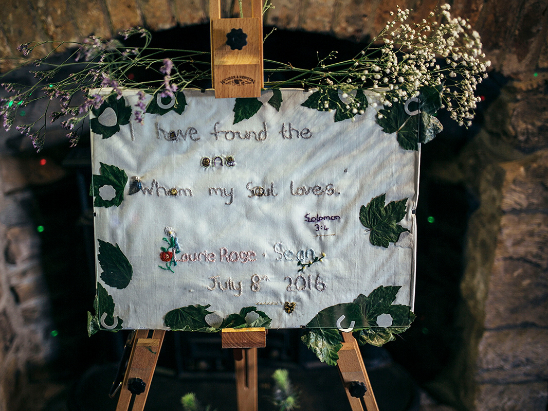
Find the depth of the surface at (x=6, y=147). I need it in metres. 1.064 m.
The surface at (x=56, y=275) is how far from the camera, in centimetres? 116.3 cm.
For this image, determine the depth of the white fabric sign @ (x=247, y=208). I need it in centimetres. 83.6 cm.
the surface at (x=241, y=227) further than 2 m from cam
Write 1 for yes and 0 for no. 0
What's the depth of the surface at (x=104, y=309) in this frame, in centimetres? 85.6 cm.
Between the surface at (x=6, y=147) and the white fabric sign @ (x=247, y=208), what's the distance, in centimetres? 53.3 cm.
